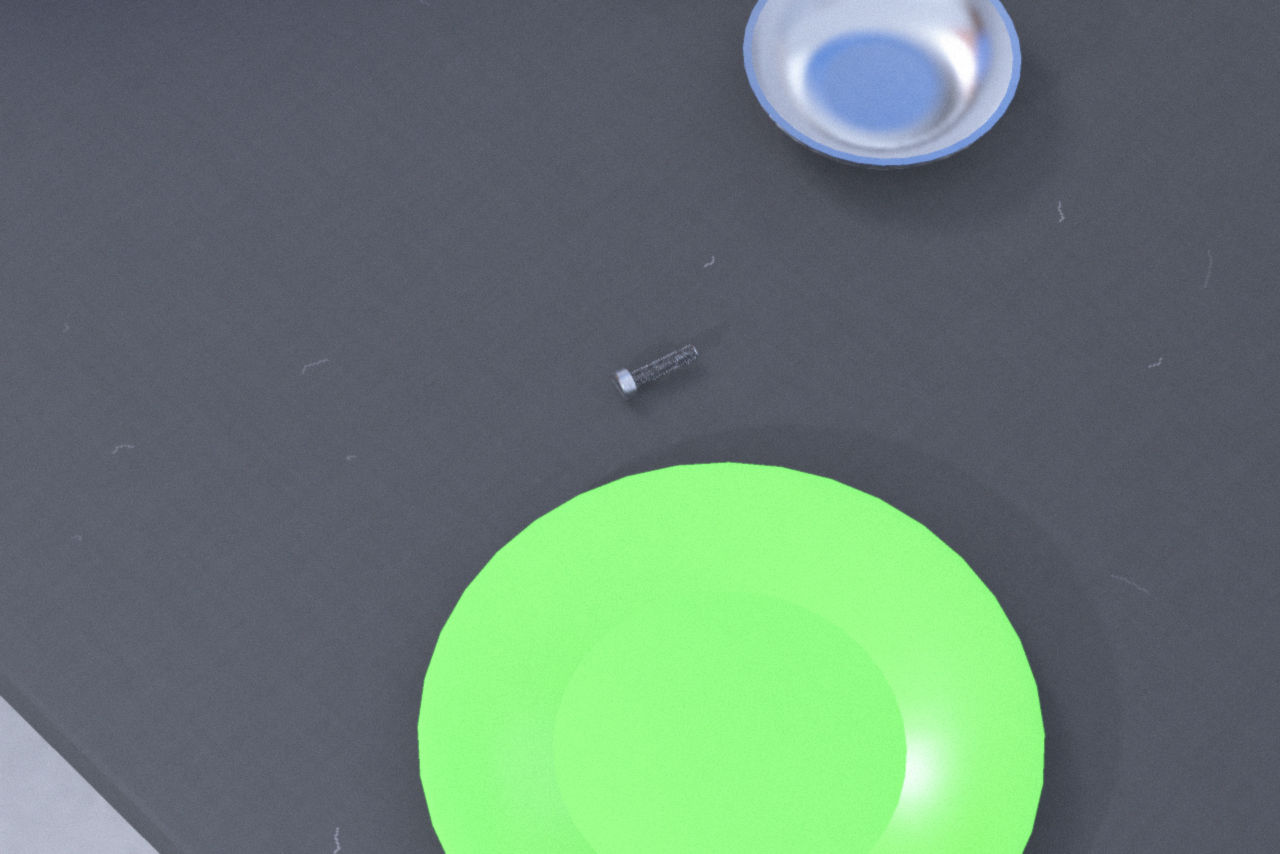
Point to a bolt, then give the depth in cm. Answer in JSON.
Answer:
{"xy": [650, 372], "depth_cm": 115.7}

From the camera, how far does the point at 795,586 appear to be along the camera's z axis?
43.92 inches

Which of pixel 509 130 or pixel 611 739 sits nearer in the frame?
pixel 611 739

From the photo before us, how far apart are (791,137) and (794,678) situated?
0.690 feet

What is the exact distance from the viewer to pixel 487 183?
3.963 ft

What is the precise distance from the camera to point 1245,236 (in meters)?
1.201

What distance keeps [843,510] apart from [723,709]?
0.081 m

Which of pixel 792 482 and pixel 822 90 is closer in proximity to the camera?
pixel 792 482

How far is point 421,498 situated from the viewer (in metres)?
1.138

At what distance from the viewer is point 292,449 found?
1148mm

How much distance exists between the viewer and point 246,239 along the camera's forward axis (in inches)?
46.99

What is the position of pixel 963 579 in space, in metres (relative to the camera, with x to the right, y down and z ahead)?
(0.107, 0.050, 1.108)

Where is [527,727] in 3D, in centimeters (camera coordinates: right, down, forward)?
(-3.6, 9.7, 108.5)

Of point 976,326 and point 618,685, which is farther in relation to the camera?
point 976,326

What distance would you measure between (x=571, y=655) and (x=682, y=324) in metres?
0.140

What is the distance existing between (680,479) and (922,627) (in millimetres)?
96

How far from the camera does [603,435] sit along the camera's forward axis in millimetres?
1153

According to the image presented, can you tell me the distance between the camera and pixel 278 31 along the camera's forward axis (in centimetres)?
124.3
